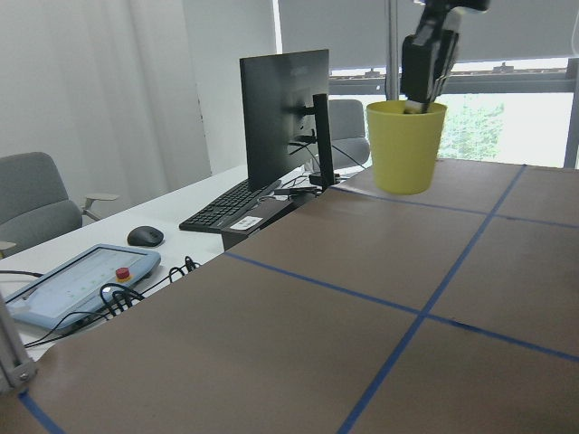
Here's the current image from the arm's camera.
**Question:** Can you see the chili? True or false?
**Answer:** false

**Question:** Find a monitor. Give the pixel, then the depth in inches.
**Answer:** (285, 117), 44.4 inches

